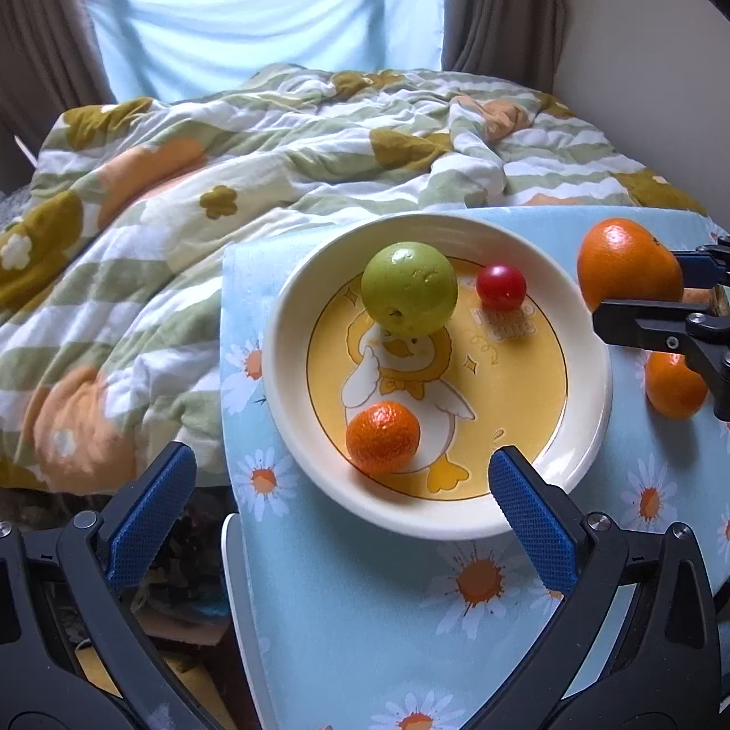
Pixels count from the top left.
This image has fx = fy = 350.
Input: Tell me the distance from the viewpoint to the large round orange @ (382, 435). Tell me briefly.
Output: About 15.1 centimeters.
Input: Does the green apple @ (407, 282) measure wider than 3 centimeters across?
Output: Yep.
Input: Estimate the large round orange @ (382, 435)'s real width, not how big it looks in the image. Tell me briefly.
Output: Probably around 3.6 centimeters.
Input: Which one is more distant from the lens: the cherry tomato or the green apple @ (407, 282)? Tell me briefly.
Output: The cherry tomato lies farther out.
